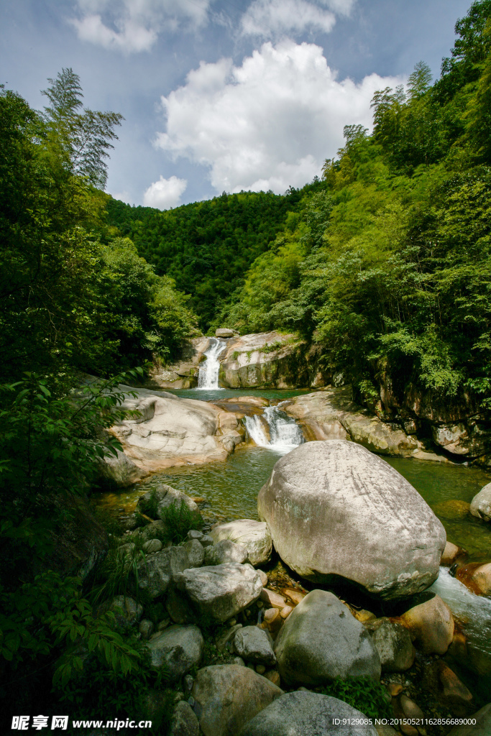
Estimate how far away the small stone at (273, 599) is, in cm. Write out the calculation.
Endpoints: (260, 594), (286, 605)
Physical size ≈ 35.7 cm
Apparent size = √((286 - 260)² + (605 - 594)²) = 28 px
Focal length ≈ 290 px
Depth = focal length · physical size / apparent size = 290 · 35.7 / 28 = 369.8 cm
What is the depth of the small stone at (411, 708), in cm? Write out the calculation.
Endpoints: (400, 695), (422, 718)
Physical size ≈ 28.8 cm
Apparent size = √((422 - 400)² + (718 - 695)²) = 32 px
Depth = focal length · physical size / apparent size = 290 · 28.8 / 32 = 261.0 cm
